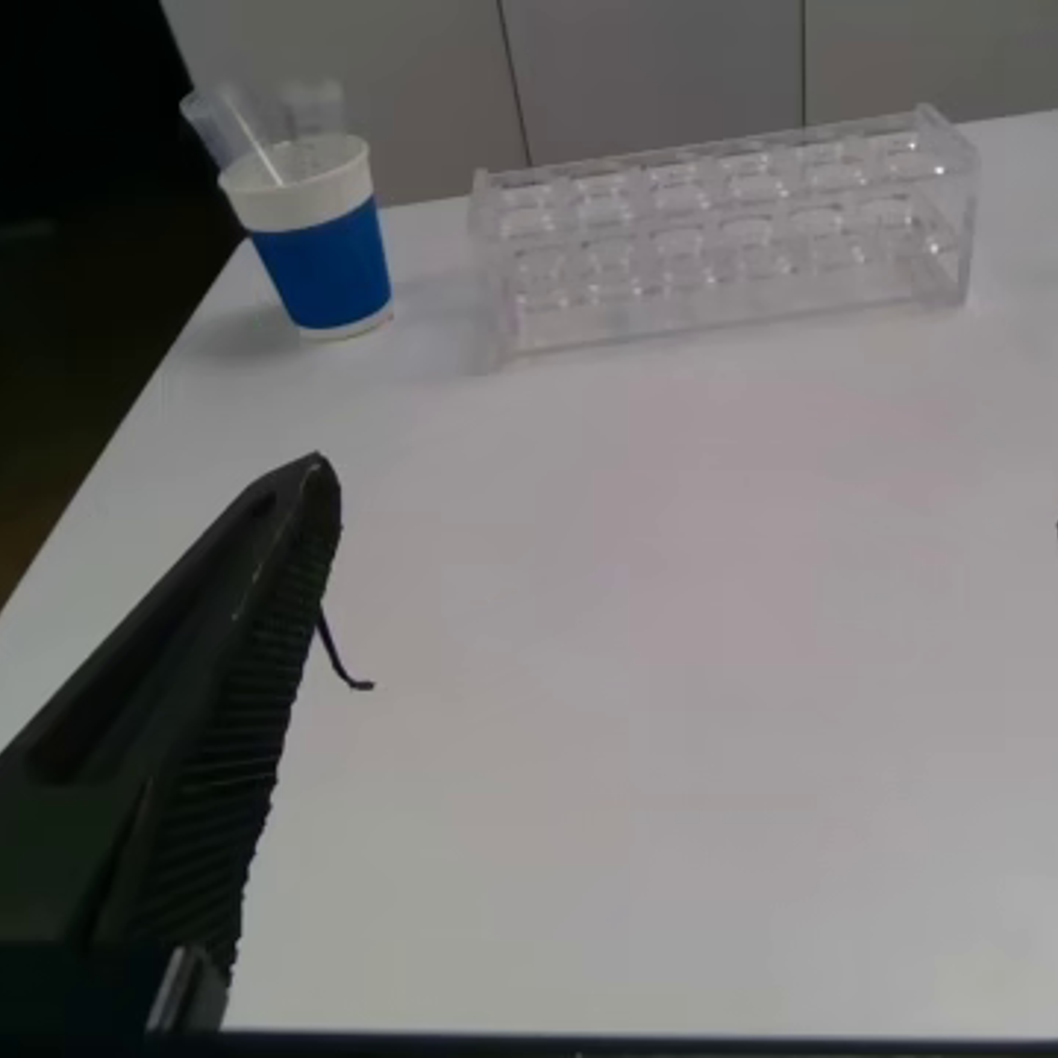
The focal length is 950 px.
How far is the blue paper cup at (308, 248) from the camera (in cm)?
48.7
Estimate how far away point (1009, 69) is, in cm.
111.5
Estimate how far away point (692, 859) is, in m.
0.268
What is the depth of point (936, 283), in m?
0.470
